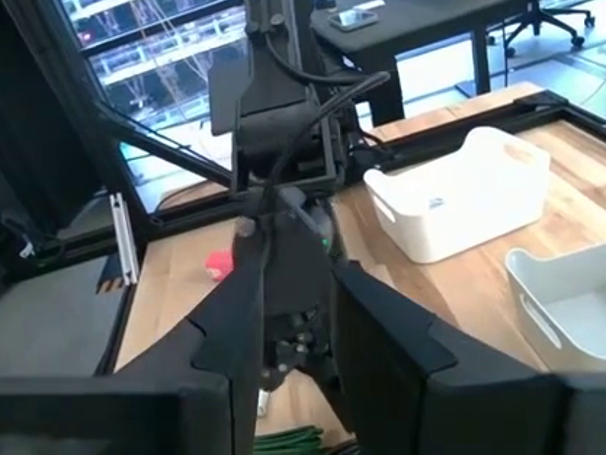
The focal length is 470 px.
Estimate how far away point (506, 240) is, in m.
0.569
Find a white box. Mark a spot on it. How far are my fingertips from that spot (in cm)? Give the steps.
Where the fingertips would meet: at (302, 274), depth ≈ 10.9 cm
White box: at (471, 195), depth ≈ 53.5 cm
Forward = object depth − fingertip depth = 53.5 − 10.9 = 42.6 cm
Right of the fingertips ≈ 23.4 cm
Down from the fingertips ≈ -1.7 cm
Straight-line distance = √(forward² + right² + down²) = √(42.6² + 23.4² + (-1.7)²) = 48.6 cm
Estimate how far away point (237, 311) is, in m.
0.078
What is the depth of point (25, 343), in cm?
207.2
